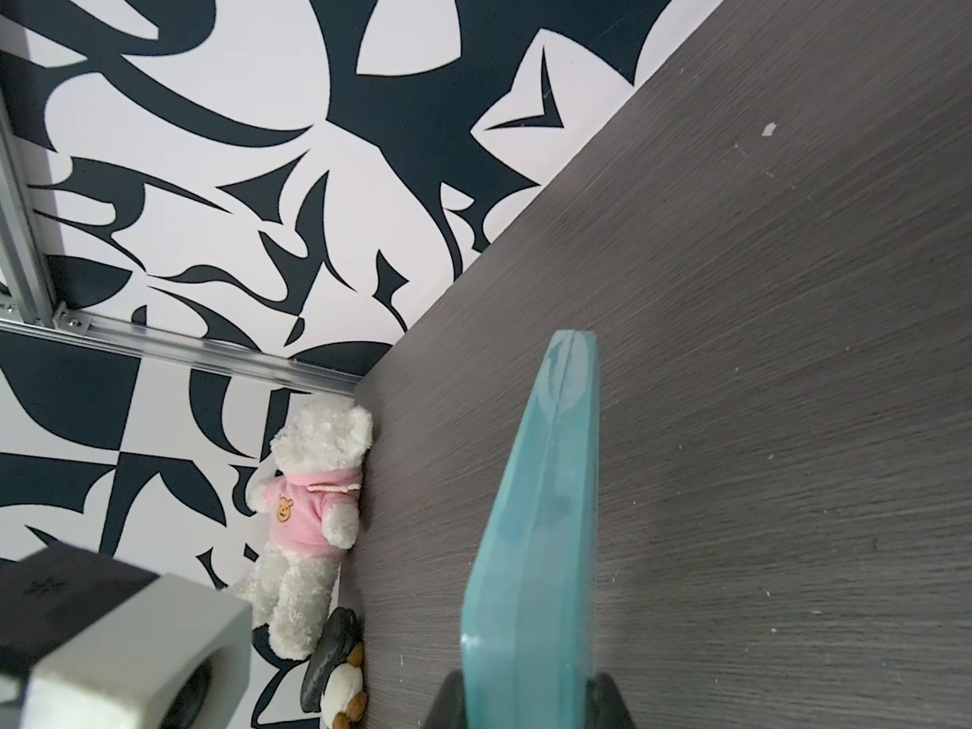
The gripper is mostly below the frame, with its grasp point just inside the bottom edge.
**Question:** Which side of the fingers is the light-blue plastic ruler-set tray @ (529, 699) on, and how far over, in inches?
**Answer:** 0.1 in left

